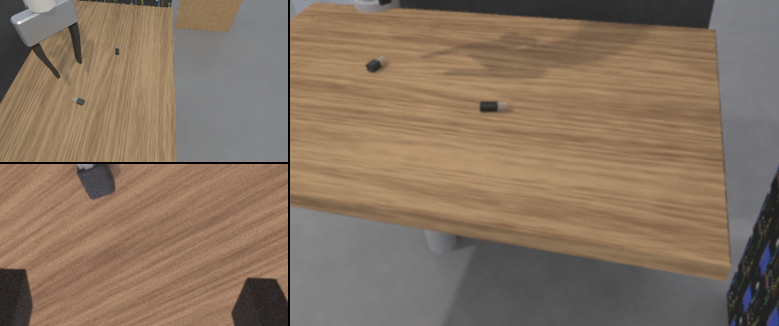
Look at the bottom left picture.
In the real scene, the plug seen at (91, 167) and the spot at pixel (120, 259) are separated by 8.5 cm, point to point.
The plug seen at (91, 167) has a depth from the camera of 19.7 cm.
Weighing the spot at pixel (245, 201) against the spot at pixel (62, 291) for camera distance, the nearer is the spot at pixel (245, 201).
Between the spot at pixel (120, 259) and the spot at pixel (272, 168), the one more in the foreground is the spot at pixel (272, 168).
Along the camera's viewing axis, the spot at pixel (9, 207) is 22.4 cm out.
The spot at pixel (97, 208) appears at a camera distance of 23.1 cm.
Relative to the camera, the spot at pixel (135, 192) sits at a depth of 22.6 cm.
